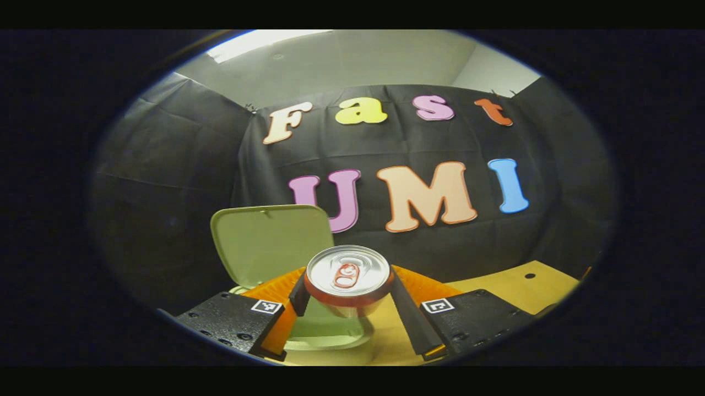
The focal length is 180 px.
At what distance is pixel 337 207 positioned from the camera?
66.2 centimetres

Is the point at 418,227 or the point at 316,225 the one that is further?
the point at 418,227

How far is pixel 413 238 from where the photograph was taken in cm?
59.3

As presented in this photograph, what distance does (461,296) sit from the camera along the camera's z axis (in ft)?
0.226

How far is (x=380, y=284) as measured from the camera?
0.360ft

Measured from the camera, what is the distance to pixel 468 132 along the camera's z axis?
20.78 inches

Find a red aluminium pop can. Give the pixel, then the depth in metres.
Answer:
[348, 278], 0.115 metres

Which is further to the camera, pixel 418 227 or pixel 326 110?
pixel 326 110

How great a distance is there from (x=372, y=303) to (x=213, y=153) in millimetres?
900

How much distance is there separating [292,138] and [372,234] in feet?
2.035

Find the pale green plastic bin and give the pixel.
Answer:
(325, 330)

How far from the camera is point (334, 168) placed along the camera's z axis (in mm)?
671

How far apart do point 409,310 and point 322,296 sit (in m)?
0.060

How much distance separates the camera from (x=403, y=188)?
59.6 cm

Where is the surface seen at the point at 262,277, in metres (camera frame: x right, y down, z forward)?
(-0.152, 0.149, 0.238)

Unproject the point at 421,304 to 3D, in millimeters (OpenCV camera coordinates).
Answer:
(38, 66, 75)

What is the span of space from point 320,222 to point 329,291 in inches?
6.19

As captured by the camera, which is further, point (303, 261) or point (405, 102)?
point (405, 102)

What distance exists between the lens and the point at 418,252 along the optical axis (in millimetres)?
590
